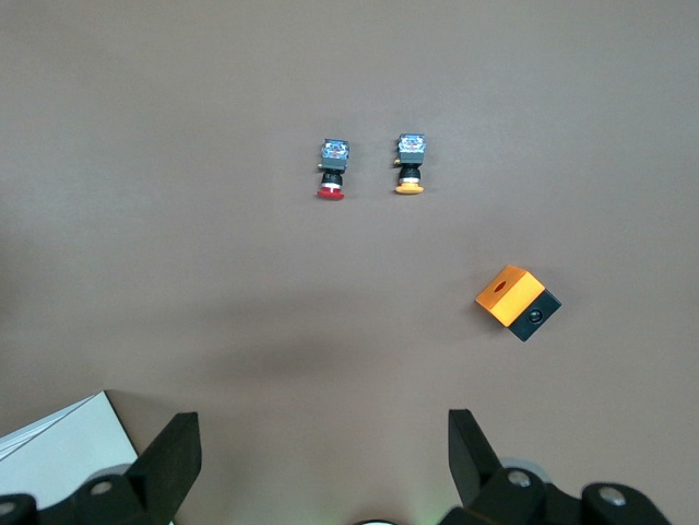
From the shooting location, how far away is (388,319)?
632 mm

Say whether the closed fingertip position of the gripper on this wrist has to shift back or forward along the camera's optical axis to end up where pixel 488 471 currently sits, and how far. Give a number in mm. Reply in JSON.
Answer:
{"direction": "back", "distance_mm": 50}

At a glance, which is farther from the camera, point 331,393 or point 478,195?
point 331,393

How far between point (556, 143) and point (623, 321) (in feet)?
0.919

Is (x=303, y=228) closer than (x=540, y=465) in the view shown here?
Yes

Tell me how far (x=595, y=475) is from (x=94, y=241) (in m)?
0.849

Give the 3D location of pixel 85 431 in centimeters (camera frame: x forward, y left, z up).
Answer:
(57.7, 36.8, -23.0)

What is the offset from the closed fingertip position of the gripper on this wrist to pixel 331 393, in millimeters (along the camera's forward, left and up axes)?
(485, 21, -138)

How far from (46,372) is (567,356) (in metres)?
0.802

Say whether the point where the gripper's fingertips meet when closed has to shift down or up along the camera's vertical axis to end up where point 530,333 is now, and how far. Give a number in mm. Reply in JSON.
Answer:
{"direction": "down", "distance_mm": 30}

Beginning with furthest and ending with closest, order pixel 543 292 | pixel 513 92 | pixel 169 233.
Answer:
pixel 169 233 > pixel 513 92 > pixel 543 292

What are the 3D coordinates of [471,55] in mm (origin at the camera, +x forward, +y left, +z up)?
(578, -164, 288)

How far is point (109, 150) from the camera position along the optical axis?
1.995 ft

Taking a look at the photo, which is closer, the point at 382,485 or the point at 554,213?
the point at 554,213

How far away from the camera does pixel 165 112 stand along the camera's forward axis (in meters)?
0.599

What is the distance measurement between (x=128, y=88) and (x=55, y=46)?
115mm

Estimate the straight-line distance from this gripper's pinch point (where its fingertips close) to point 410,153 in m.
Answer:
0.465

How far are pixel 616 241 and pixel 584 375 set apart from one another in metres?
0.206

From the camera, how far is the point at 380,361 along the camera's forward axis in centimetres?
64.1

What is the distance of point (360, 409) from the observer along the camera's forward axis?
651 mm

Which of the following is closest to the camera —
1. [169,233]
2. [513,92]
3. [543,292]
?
[543,292]

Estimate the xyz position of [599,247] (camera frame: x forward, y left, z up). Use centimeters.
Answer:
(60.9, -35.8, 2.4)

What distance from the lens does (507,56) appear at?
0.577 metres

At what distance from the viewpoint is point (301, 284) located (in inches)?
24.72

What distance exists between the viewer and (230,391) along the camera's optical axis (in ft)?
2.139

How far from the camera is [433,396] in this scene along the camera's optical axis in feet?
2.119

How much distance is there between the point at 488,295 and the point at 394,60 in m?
0.352
